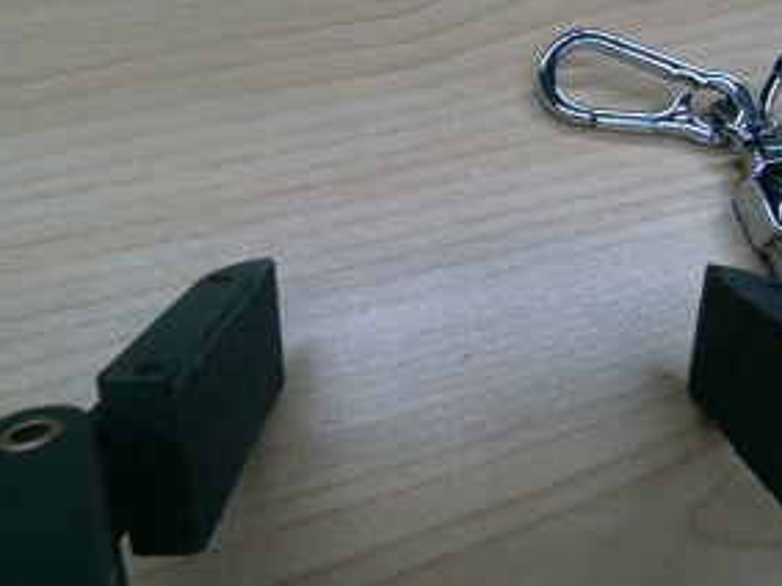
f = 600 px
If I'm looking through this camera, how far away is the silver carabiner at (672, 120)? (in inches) 5.1
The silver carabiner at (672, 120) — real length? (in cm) 4.6
